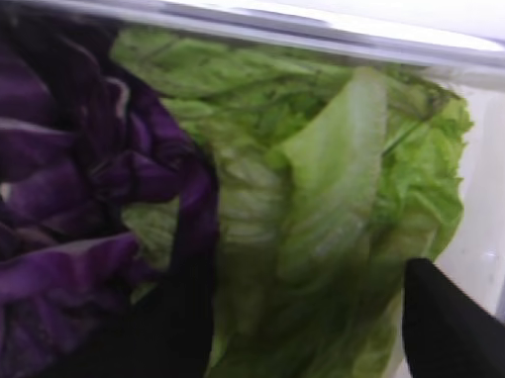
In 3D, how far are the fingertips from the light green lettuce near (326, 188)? About 1.1 in from the light green lettuce near (326, 188).
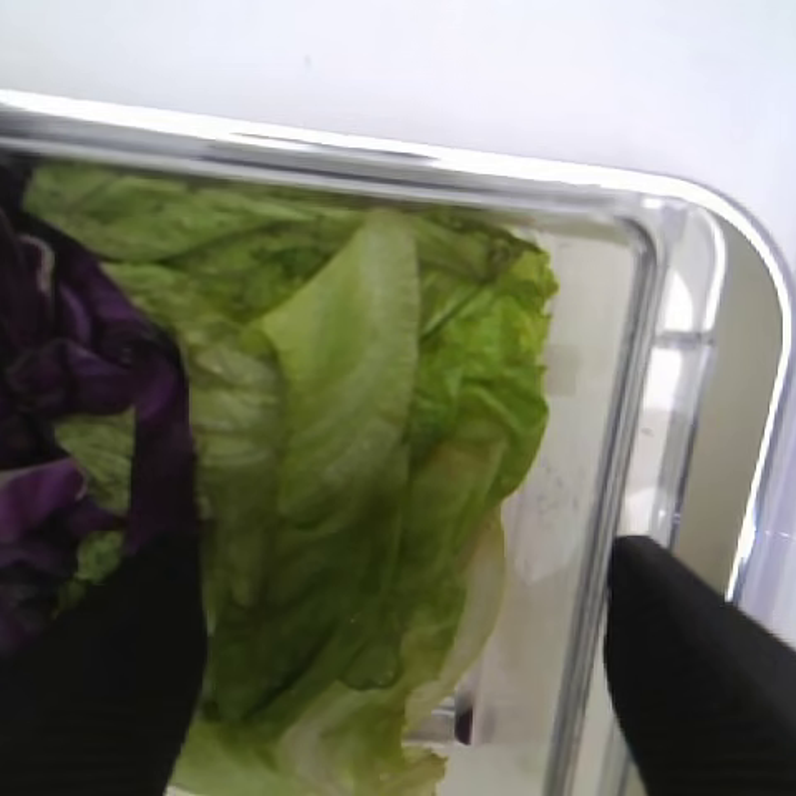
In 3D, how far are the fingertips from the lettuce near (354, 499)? About 0.9 in from the lettuce near (354, 499).
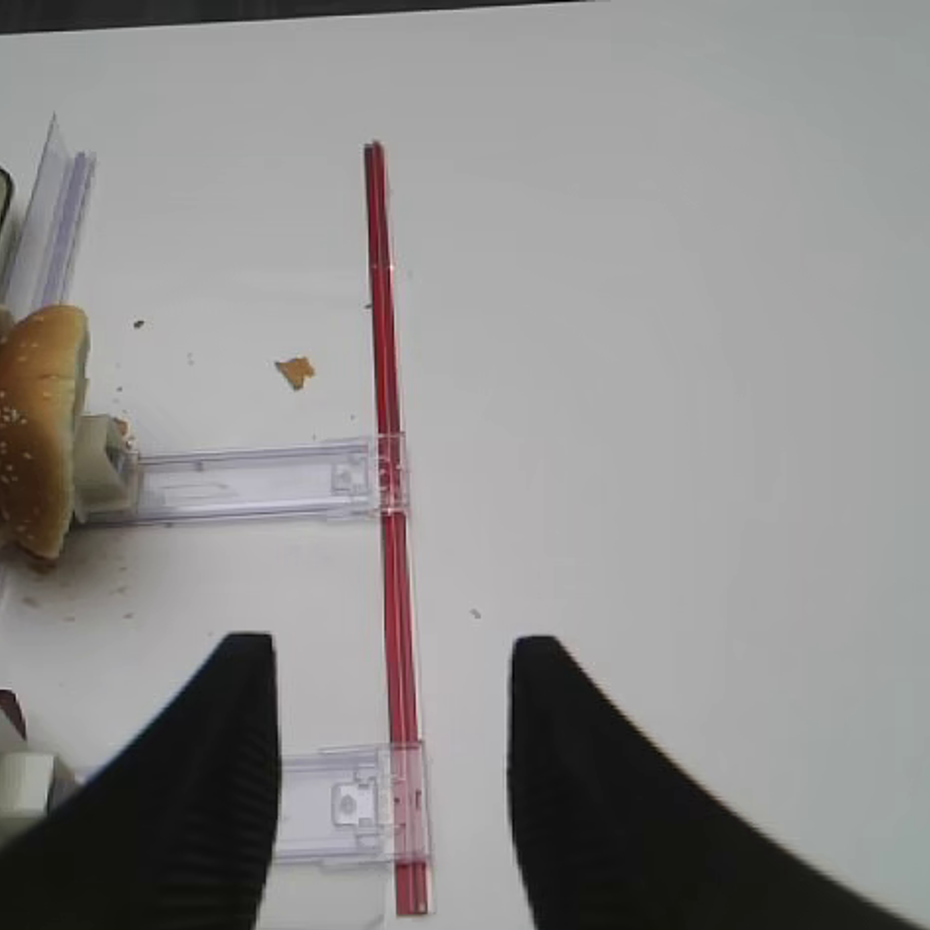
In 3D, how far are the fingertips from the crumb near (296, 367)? About 13.2 in from the crumb near (296, 367).
